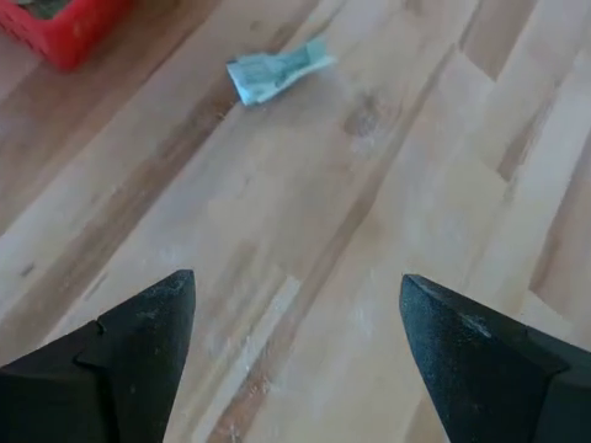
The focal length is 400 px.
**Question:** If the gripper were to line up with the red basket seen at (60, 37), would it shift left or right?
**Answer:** left

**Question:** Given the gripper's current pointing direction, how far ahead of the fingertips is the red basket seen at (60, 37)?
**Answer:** 98 mm

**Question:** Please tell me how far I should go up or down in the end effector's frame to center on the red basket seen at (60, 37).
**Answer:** up by 74 mm

